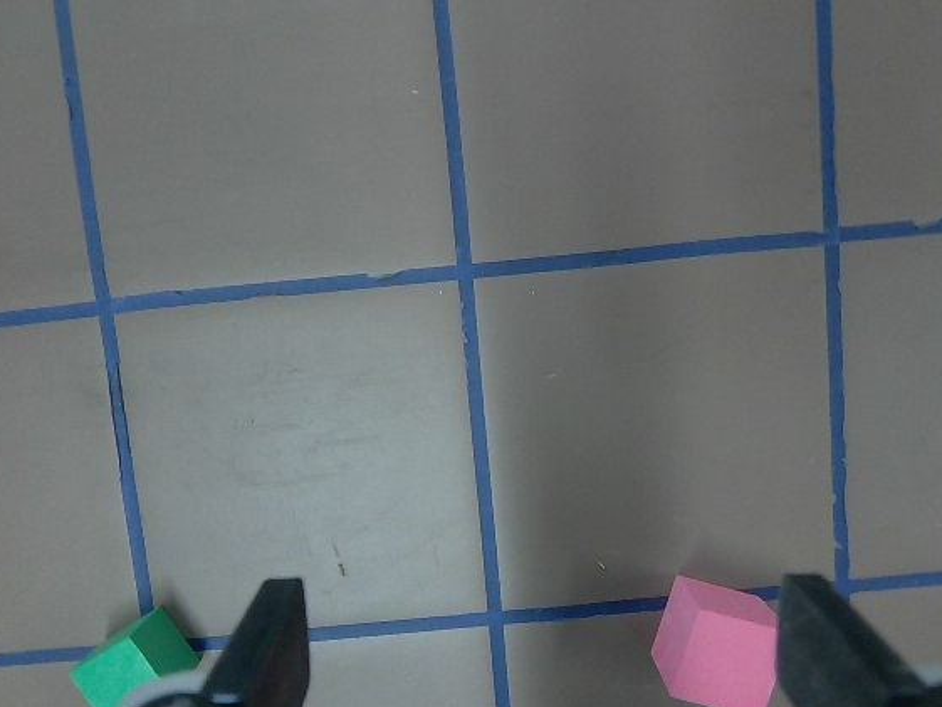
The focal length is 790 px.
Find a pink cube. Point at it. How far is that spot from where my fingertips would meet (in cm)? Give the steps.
Where the fingertips would meet: at (542, 591), depth ≈ 15.9 cm
Pink cube: at (716, 638), depth ≈ 46.8 cm
Ahead = object depth − fingertip depth = 46.8 − 15.9 = 30.9 cm
Right of the fingertips ≈ 12.6 cm
Down from the fingertips ≈ 10.4 cm
Straight-line distance = √(ahead² + right² + down²) = √(30.9² + 12.6² + 10.4²) = 35.0 cm
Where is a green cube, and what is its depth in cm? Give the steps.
Pixel: (148, 650)
Edges: (115, 635), (144, 683)
Apparent size = √((144 − 115)² + (683 − 635)²) = 56 px
Real size ≈ 3.5 cm
Depth = focal length × real size / apparent size = 790 × 3.5 / 56 = 49.4 cm
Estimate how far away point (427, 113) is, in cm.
49.6
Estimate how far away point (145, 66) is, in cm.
49.2
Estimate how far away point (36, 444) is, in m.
0.521
